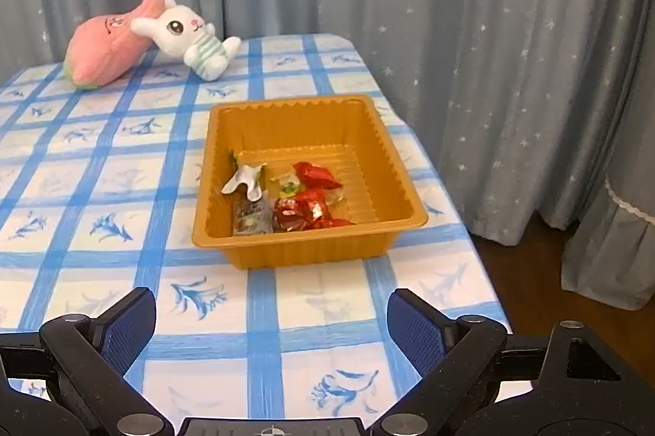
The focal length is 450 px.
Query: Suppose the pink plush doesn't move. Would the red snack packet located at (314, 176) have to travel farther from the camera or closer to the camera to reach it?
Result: farther
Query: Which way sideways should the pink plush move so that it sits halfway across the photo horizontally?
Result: right
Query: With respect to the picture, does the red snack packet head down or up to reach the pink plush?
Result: up
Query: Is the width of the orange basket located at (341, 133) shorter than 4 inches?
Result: No
